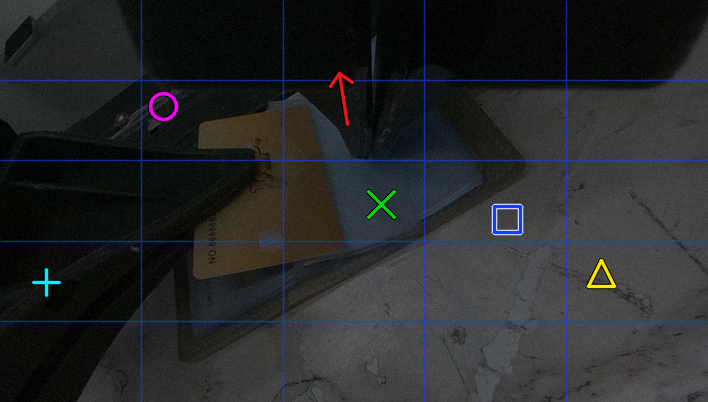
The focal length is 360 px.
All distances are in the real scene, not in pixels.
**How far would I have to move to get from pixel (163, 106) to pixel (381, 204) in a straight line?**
Best guess: 22 cm.

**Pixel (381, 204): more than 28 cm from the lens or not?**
No.

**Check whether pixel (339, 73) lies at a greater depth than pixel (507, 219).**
No.

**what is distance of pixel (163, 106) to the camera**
It's 28 cm away.

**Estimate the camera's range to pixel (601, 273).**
That's 10 cm.

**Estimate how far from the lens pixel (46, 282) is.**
That's 10 cm.

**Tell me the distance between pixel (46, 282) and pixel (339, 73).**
11 cm

